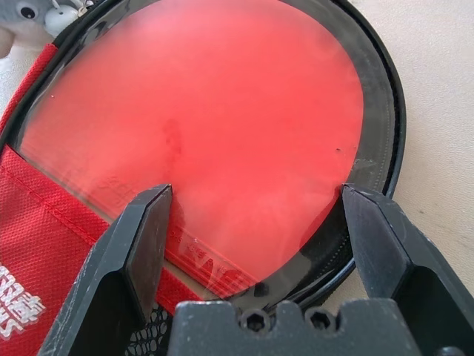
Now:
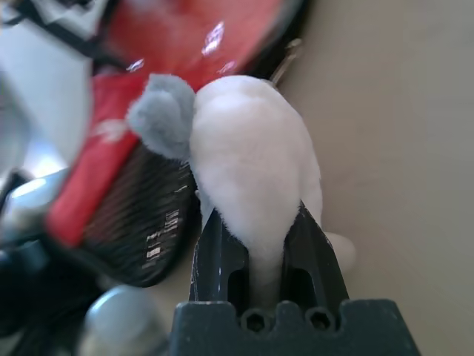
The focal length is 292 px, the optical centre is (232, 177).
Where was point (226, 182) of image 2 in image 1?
out of view
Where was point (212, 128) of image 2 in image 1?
out of view
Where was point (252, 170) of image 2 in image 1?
out of view
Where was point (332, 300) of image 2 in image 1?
on the gripper
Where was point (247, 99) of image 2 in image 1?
out of view
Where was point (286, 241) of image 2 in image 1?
on the gripper
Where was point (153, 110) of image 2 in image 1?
out of view
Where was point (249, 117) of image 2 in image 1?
out of view
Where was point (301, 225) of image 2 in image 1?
on the gripper
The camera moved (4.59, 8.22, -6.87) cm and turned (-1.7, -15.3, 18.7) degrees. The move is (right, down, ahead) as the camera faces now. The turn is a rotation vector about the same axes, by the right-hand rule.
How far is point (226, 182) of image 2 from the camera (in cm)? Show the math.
Same point in image 1: out of view, so can't triangulate
Depth ≈ 9.3 cm
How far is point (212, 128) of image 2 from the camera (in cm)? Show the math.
Same point in image 1: out of view, so can't triangulate
Depth ≈ 9.5 cm
